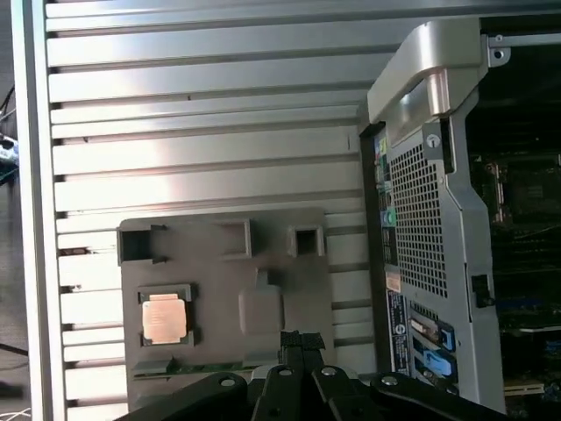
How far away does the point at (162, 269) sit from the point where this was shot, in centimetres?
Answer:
36.0 centimetres
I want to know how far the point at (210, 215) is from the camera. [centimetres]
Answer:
36.5 centimetres
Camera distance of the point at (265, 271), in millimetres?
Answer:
355 millimetres
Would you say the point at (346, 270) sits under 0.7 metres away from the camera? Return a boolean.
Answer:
True
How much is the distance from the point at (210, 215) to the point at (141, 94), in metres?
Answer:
0.152 metres
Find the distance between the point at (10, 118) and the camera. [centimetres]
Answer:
117.0 centimetres
